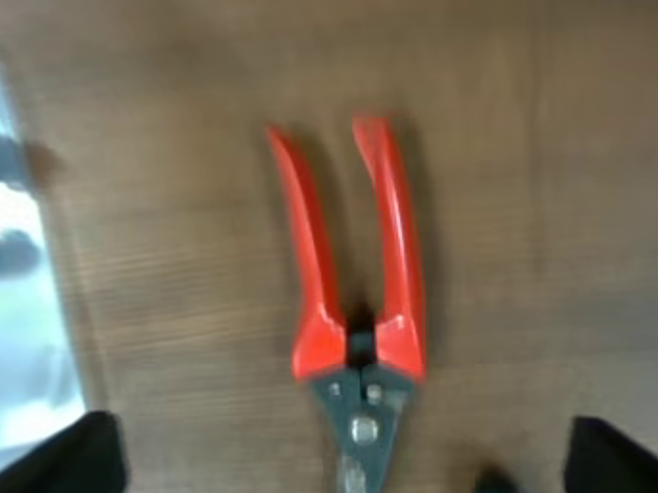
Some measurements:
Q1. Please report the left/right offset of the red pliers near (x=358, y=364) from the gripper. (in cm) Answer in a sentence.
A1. Taken left-right from the claw, the red pliers near (x=358, y=364) is located 0.4 cm right.

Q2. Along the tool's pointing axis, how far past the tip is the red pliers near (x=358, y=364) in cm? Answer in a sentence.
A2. Looking down the gripper's axis, the fingertips are behind the red pliers near (x=358, y=364) by 11.9 cm.

